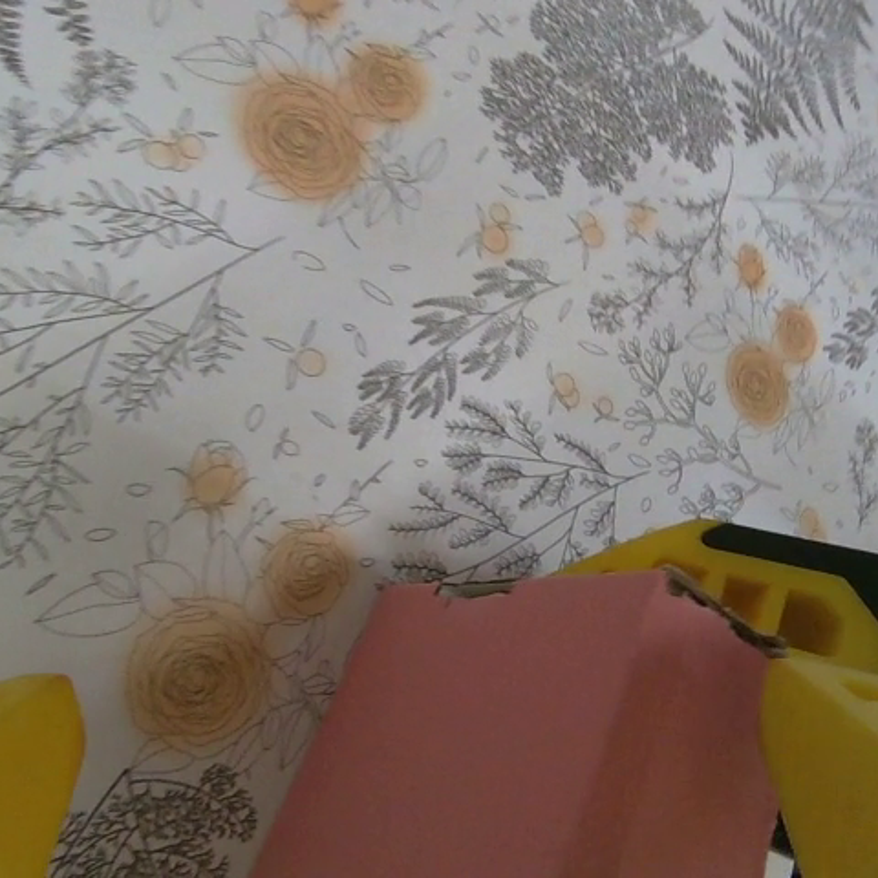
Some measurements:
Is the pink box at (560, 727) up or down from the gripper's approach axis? Move down.
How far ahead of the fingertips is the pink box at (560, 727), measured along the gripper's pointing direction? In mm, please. Close to 14 mm.
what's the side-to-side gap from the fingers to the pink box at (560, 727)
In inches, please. 0.9 in to the right or so.
